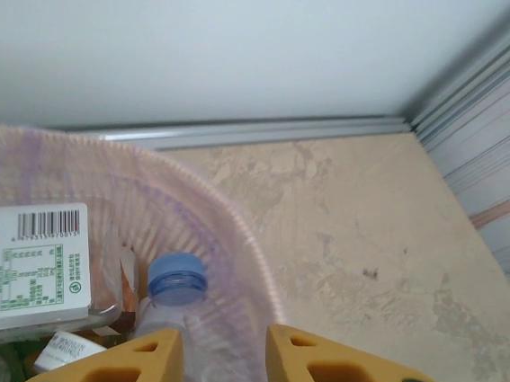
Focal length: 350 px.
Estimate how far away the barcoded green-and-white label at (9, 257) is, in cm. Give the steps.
True size ~ 5.7 cm
Edge pixels: (8, 207), (13, 335)
Size in pixels = sqrt((13 - 8)**2 + (335 - 207)**2) = 128 px
Depth = focal length * true size / size in pixels = 350 * 5.7 / 128 = 15.6 cm
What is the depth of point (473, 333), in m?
0.578
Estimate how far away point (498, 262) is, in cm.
74.0
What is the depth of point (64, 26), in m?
0.422
